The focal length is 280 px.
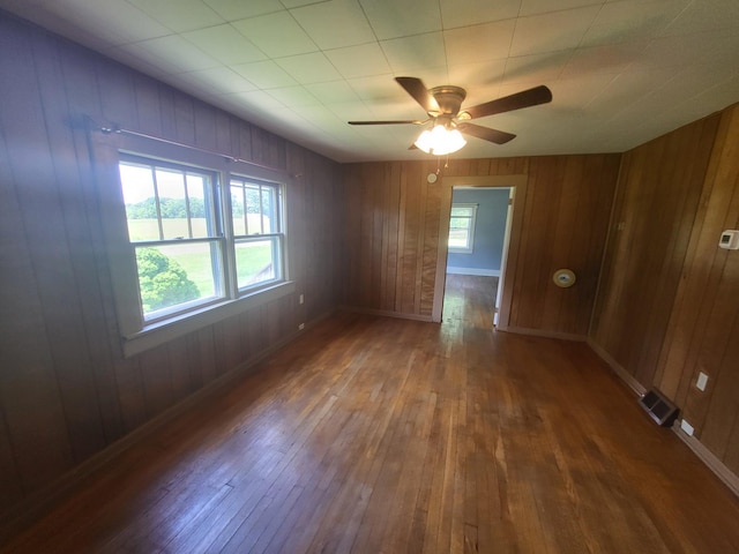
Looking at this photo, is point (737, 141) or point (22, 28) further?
point (737, 141)

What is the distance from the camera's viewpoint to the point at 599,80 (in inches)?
66.7

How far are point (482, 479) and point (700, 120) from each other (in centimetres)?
314

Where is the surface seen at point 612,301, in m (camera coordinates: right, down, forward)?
(2.82, 0.29, 3.25)

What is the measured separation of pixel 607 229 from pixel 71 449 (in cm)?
529

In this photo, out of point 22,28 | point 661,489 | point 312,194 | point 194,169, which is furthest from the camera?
point 312,194

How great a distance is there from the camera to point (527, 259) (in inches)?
152

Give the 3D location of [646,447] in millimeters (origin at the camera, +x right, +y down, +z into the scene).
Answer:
(1946, 1198, 1972)

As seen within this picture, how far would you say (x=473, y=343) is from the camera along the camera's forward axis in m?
3.66

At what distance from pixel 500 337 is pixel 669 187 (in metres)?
2.30

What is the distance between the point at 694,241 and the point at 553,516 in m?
2.27

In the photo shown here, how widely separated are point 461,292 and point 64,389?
19.5ft

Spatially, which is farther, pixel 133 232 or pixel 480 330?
pixel 480 330

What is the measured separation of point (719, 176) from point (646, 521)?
7.57 ft

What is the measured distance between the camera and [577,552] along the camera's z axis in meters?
1.31

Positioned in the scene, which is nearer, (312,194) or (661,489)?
(661,489)

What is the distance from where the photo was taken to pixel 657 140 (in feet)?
8.85

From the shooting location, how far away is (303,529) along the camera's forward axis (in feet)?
4.57

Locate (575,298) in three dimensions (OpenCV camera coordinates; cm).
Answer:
(276, 29, 375)

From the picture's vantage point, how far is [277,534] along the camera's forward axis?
136 cm

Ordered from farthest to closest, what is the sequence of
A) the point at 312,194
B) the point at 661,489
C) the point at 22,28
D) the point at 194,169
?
the point at 312,194
the point at 194,169
the point at 661,489
the point at 22,28

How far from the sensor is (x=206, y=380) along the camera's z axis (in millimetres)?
2432

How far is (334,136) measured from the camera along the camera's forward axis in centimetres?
301
